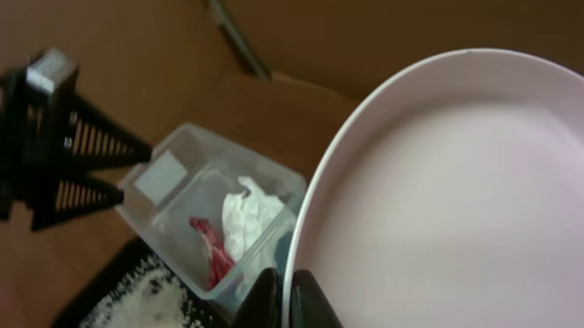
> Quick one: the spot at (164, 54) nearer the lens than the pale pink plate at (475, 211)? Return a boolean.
false
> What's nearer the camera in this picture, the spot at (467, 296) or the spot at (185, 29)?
the spot at (467, 296)
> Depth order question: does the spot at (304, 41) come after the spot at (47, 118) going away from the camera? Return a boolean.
true
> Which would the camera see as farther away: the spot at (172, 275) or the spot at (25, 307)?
the spot at (25, 307)
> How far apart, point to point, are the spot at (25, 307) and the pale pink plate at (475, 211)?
823 millimeters
